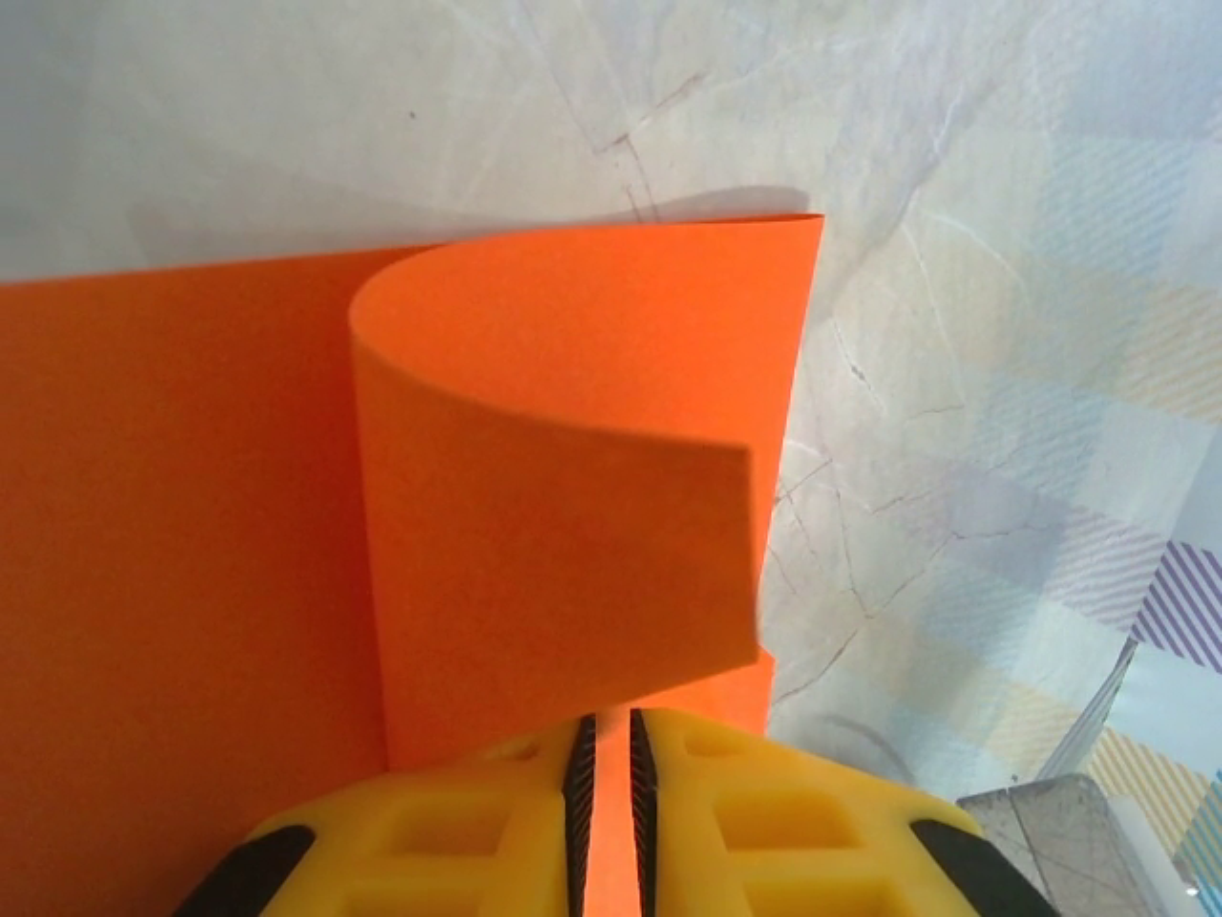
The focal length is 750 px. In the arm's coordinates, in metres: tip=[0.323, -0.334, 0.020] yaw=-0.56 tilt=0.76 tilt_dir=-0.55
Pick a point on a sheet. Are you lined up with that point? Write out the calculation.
Sheet: pixel (191, 574)
Spot straight below the gripper: (606, 744)
Gap right in the image ~ -0.038 m
Gap up in the image ~ 0.042 m
Image right, in the arm's axes = (cos(yaw), sin(yaw)) = (cos(-0.56), sin(-0.56)) = (0.847, -0.531)
Image up, in the arm's axes = (-sin(yaw), cos(yaw)) = (0.531, 0.847)
Move = gap right * image right + gap up * image up = -0.038 * (0.847, -0.531) + 0.042 * (0.531, 0.847) = (-0.010, 0.056) m
New position = tip + move = (0.323, -0.334) + (-0.010, 0.056) = (0.313, -0.278) m
Length of the move = sqrt((-0.010)**2 + 0.056**2) = 0.057 m
Lined up (within 0.02 m)? 0.057 >= 0.02, so no
